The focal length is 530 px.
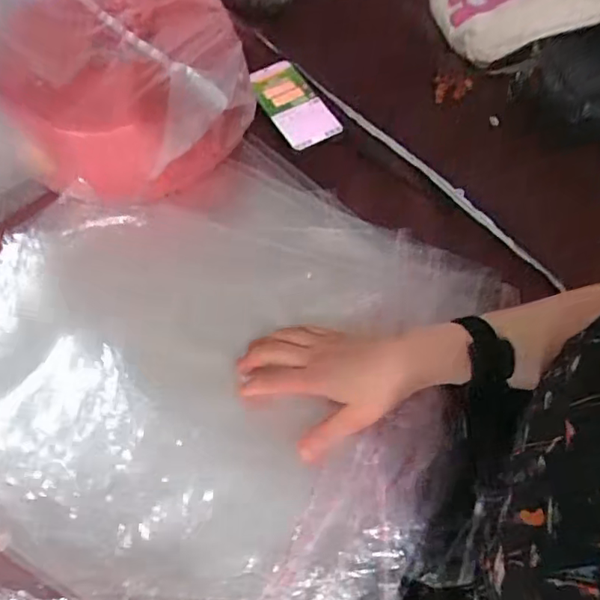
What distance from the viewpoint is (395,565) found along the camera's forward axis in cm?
42.9

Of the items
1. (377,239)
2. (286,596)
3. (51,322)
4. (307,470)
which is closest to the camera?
(286,596)

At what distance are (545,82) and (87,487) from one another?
0.687 meters

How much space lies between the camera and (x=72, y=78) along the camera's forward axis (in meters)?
0.575

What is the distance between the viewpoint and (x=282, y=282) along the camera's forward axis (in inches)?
21.94

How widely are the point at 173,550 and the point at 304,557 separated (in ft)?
0.343

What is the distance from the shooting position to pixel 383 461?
0.466 metres

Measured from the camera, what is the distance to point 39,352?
20.65 inches

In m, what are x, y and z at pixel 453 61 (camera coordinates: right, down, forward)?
(0.220, -0.341, 0.766)

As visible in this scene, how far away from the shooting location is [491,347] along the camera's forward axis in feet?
1.477

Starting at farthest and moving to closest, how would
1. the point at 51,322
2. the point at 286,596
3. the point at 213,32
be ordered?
the point at 213,32
the point at 51,322
the point at 286,596

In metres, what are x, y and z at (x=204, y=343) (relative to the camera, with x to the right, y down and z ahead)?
(-0.095, 0.043, 0.530)

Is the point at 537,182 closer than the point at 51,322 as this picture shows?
No

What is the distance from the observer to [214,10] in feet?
2.262

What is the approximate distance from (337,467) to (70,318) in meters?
0.294

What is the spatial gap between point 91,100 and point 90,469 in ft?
1.261

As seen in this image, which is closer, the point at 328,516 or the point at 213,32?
the point at 328,516

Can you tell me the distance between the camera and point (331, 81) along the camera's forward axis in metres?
1.252

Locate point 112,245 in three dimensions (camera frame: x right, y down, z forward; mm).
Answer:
(-201, -59, 573)

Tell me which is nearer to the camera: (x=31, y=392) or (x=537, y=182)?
(x=31, y=392)

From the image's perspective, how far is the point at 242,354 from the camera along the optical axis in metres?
0.530

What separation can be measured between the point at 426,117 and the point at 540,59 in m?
0.154

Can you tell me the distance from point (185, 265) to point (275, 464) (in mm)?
229
